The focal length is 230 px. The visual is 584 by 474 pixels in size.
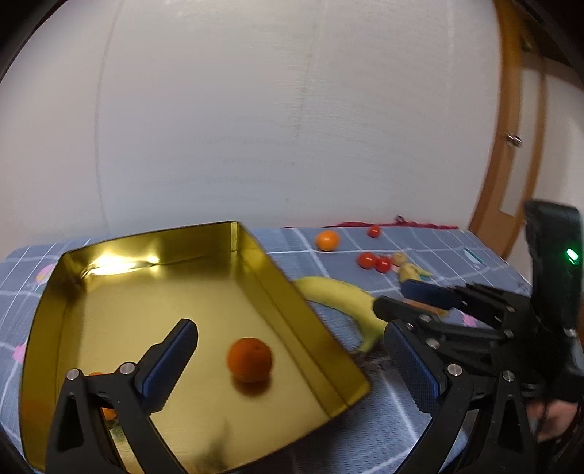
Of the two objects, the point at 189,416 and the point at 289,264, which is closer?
the point at 189,416

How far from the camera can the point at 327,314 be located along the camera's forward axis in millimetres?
255

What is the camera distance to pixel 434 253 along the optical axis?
1.463 ft

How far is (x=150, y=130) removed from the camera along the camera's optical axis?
0.29m

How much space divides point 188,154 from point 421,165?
0.55 metres

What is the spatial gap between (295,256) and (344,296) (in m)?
0.12

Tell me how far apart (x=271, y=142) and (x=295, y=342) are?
1.106ft

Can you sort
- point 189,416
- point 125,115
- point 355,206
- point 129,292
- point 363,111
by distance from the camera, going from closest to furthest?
point 189,416
point 129,292
point 125,115
point 363,111
point 355,206

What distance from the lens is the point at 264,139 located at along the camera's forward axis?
366mm

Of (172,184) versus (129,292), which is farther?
(172,184)

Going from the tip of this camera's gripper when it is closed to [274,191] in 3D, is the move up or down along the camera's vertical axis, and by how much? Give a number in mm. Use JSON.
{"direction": "up", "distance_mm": 158}

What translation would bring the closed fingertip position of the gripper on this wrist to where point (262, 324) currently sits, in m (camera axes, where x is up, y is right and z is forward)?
(-0.040, -0.030, 0.099)

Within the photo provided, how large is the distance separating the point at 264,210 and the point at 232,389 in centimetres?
34.9

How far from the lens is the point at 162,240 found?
0.881ft

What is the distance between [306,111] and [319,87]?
57 millimetres

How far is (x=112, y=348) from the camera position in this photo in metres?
0.16

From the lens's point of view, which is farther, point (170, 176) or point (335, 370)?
point (170, 176)

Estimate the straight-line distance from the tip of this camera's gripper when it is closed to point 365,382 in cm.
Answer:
7.6

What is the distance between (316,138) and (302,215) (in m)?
0.17

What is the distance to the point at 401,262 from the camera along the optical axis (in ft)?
1.20

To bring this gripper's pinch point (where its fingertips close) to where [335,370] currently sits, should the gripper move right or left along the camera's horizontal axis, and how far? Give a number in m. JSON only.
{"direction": "right", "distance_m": 0.037}

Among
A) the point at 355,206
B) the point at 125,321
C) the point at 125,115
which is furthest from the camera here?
the point at 355,206

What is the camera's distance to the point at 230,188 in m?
0.40

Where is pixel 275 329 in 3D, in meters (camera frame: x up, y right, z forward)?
(-0.079, -0.016, 0.226)

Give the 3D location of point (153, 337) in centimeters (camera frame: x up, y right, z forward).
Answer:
(-8.5, -13.9, 18.5)

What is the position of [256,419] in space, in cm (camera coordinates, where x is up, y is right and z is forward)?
(-13.2, -2.7, 14.2)

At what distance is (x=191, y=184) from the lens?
37.1cm
